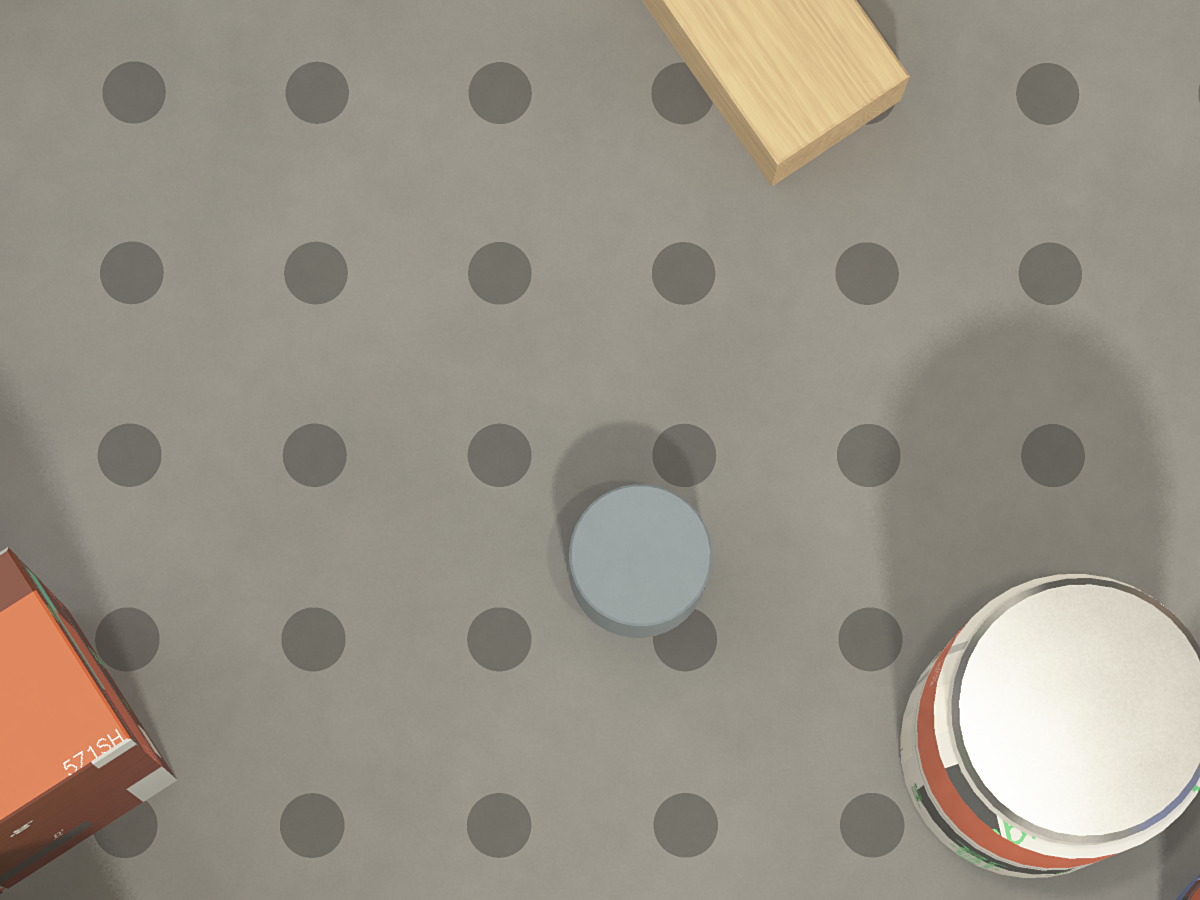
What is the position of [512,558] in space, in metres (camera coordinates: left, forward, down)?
(0.026, 1.393, 0.032)

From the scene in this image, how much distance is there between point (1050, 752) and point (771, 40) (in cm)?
25.1

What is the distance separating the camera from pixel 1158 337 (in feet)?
4.61

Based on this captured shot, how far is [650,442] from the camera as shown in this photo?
1398 mm

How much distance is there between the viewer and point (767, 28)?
1.38 m

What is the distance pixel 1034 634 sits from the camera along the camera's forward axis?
49.14 inches

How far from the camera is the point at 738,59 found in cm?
137.8

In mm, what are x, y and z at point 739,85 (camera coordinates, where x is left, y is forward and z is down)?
(-41, 1377, -107)

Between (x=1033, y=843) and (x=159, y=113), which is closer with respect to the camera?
(x=1033, y=843)

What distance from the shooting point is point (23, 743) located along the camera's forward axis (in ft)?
4.01

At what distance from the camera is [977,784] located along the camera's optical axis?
4.081 ft

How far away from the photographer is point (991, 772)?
1243 millimetres

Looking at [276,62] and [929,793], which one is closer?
[929,793]

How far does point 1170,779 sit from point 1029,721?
0.04 m

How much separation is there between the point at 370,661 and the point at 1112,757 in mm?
250

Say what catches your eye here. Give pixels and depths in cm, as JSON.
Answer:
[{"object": "cylinder", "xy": [639, 560], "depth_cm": 135.6}]

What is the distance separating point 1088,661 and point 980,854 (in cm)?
11.1
